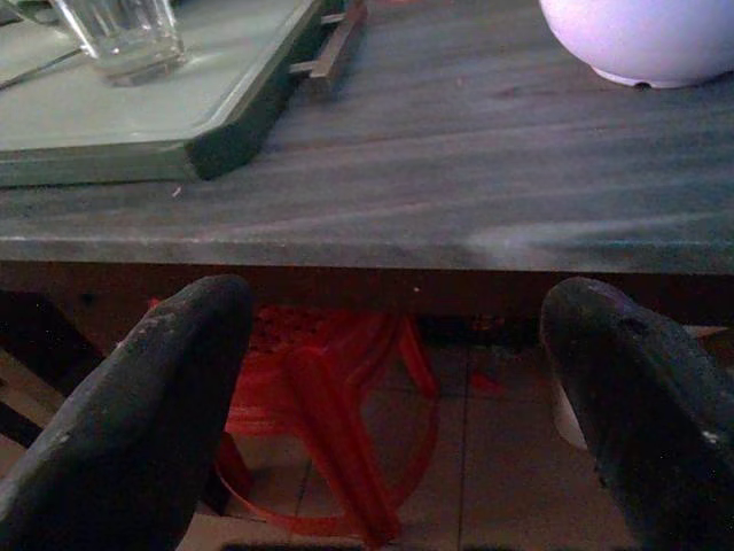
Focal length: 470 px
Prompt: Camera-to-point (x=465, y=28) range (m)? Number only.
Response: 0.312

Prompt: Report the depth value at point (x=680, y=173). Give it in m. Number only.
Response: 0.182

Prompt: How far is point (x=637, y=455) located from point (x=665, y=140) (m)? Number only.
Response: 0.174

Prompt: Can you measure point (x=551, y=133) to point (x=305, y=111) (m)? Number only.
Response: 0.131

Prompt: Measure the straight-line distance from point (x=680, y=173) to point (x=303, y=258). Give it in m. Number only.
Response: 0.155

